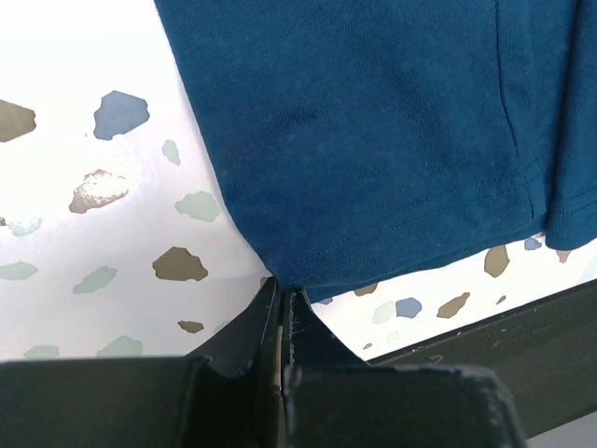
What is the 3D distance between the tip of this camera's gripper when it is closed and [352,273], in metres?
0.028

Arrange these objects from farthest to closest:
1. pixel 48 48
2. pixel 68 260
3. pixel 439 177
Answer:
1. pixel 439 177
2. pixel 68 260
3. pixel 48 48

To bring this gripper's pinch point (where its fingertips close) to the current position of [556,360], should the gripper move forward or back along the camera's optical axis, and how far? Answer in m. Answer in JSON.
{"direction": "forward", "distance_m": 0.070}

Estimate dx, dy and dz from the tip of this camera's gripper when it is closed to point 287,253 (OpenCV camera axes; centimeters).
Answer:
(0.2, -1.4, -0.6)

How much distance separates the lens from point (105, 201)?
0.122 m

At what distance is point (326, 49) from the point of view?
0.119m

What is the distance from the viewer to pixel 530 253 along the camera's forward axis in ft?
0.595

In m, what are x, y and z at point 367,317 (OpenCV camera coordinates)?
(0.029, 0.043, 0.171)

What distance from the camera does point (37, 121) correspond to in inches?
4.25

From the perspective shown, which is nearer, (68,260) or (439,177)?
(68,260)

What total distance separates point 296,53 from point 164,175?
0.195 feet

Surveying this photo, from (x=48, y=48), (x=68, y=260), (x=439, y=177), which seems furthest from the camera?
(x=439, y=177)

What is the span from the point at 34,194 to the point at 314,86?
3.85 inches

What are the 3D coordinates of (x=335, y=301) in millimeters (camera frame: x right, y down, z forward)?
(14, 33, 162)

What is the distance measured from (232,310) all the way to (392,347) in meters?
0.085

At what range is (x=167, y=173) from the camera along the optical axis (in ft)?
0.403

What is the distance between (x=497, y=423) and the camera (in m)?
0.030

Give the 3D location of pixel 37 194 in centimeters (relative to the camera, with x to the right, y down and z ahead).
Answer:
(-8.6, -1.0, 11.6)

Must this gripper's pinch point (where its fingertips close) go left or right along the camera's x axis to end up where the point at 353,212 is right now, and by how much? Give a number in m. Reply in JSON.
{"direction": "right", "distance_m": 0.027}

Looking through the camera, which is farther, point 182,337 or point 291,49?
point 182,337

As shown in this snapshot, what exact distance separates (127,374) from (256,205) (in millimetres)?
103

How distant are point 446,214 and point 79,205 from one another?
13.8 cm

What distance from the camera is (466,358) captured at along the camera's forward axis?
0.197 m

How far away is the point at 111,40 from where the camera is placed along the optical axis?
104 mm

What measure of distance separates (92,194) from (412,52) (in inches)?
4.68

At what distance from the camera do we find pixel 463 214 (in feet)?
0.505

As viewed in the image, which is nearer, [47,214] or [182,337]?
[47,214]
